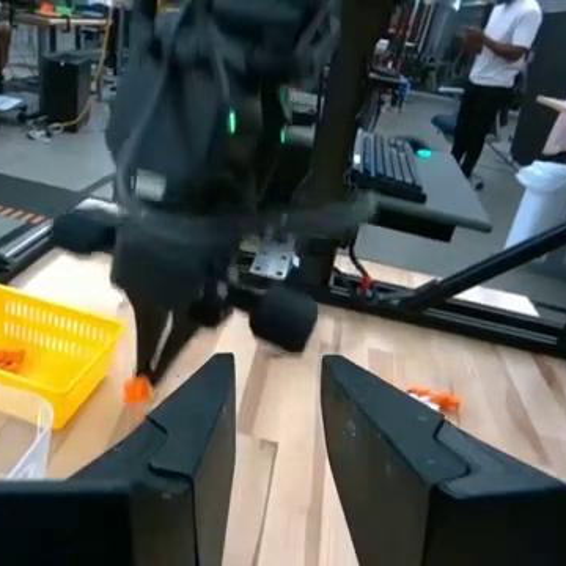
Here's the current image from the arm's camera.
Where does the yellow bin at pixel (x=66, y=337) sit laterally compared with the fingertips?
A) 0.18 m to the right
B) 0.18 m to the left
B
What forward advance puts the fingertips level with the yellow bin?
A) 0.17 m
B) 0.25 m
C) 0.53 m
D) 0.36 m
D
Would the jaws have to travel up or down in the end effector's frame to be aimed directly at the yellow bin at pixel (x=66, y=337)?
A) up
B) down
B
